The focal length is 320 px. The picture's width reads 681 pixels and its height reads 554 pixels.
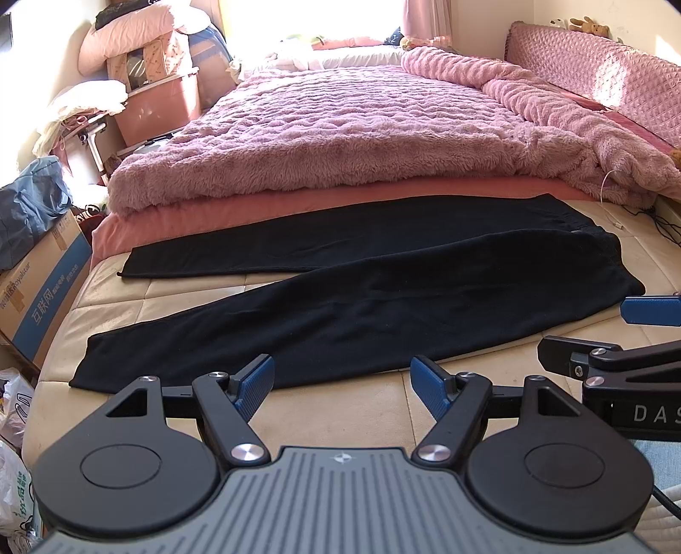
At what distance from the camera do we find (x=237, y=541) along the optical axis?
0.116 ft

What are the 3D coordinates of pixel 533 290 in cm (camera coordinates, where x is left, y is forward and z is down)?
(-27.7, 39.5, 1.0)

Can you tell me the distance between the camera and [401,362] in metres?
0.347

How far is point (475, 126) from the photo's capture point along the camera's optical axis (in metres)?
0.647

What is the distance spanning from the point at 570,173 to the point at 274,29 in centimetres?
234.6

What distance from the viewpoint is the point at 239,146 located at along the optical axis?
24.29 inches

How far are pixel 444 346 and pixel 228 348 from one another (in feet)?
0.876

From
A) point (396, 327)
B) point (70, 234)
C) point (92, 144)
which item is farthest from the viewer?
point (92, 144)

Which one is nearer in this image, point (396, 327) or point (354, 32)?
point (396, 327)

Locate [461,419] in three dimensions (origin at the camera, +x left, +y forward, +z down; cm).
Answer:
(-3.1, 7.2, 3.5)

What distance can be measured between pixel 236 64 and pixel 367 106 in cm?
149.0

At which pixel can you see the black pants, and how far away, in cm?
(366,298), 42.1 cm

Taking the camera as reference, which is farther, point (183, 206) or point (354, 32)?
point (354, 32)

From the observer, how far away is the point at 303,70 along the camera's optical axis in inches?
71.34

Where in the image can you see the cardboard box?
[43,294]

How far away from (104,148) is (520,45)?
116.17 inches

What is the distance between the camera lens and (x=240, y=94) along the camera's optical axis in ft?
4.915

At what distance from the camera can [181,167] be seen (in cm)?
57.5

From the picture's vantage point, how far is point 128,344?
39.6 cm

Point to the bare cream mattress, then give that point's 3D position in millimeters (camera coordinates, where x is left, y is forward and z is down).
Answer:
(341,401), at (-1, 326, 126)
